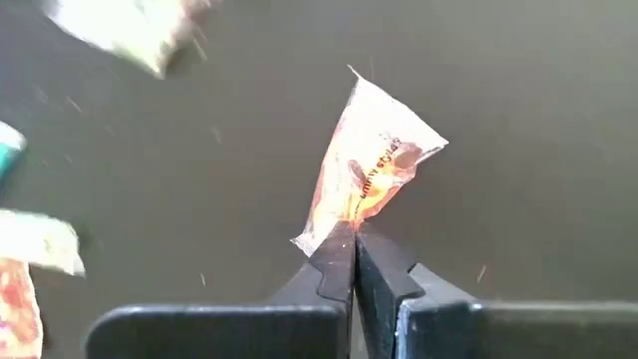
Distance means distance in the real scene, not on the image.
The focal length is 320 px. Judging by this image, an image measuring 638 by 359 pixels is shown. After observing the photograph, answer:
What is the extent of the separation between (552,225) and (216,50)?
0.181 m

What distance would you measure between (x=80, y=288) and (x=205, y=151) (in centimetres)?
13.1

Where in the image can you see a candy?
[371,164]

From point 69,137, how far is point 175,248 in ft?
0.318

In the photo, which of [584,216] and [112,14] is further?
[112,14]

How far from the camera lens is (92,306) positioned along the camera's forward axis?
0.675 ft

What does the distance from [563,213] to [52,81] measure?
28.4cm

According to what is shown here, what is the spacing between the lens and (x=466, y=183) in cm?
14.6

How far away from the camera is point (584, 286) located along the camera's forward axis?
13.8 centimetres

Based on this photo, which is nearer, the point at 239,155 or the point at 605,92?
the point at 605,92

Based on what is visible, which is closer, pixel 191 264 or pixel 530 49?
pixel 530 49

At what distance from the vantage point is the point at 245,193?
0.565 feet

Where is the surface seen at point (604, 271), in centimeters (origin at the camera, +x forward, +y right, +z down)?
(13.6, 11.8, 3.9)

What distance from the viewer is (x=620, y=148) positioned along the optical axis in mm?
131

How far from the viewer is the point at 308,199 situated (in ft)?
0.538

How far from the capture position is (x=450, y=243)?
0.150 metres

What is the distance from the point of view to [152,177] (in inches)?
7.28

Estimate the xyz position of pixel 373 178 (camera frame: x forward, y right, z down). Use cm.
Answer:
(11.1, 1.6, 0.0)
